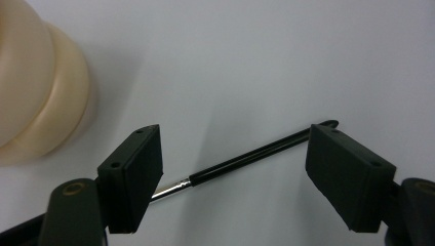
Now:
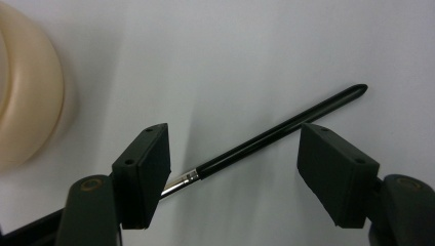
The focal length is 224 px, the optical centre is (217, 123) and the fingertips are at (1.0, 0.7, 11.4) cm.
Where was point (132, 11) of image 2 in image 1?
[155, 39]
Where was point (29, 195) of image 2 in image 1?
[41, 185]
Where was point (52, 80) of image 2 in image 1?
[81, 90]
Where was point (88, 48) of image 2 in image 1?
[114, 67]
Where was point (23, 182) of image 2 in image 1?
[38, 173]
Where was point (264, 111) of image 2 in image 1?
[252, 132]
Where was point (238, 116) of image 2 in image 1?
[231, 134]
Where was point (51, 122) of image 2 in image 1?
[73, 124]
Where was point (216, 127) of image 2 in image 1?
[212, 142]
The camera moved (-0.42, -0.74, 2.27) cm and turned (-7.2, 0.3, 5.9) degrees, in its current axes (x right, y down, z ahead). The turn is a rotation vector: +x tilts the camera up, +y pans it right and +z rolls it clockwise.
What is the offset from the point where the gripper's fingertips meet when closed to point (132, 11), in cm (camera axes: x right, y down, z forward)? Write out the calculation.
In image 1: (155, 39)
Lens distortion: small
With the camera's turn undone = (155, 39) rotated by (7.2, -0.3, -5.9) degrees = (140, 12)
Parallax in x = 140 - 132 = 8 px, too small to triangulate
Estimated depth: about 13.4 cm
Right of the camera = (x - centre x) * depth / focal length = (132 - 217) * 13.4 / 224 = -5.1 cm
Down from the camera = (y - centre y) * depth / focal length = (11 - 123) * 13.4 / 224 = -6.7 cm
From the fingertips = (right, down, depth) - fingertips = (-5.1, -6.7, 13.4) - (1.0, 0.7, 11.4) = (-6.1, -7.4, 2.0) cm
If I closed now, would that point be between the fingertips? no
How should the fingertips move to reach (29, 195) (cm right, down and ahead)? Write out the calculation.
In image 1: (41, 185)
Lens distortion: small
With the camera's turn undone = (41, 185) rotated by (7.2, -0.3, -5.9) degrees = (50, 173)
Parallax in y = 173 - 195 = -22 px
Pixels from centre = 173 - 123 = 50 px
Depth = (focal length * move down - pixels from centre * move ahead) / parallax = (224 * (-0.74) - 50 * 2.27) / (-22) = (-165.76 - 113.5) / (-22) = -279.26 / (-22) = 12.7 cm
Right of the camera = (x - centre x) * depth / focal length = (29 - 217) * 12.7 / 224 = -10.7 cm
Down from the camera = (y - centre y) * depth / focal length = (195 - 123) * 12.7 / 224 = 4.1 cm
From the fingertips = (right, down, depth) - fingertips = (-10.7, 4.1, 12.7) - (1.0, 0.7, 11.4) = (-11.7, 3.4, 1.3) cm
If I closed now, would that point be between the fingertips? no
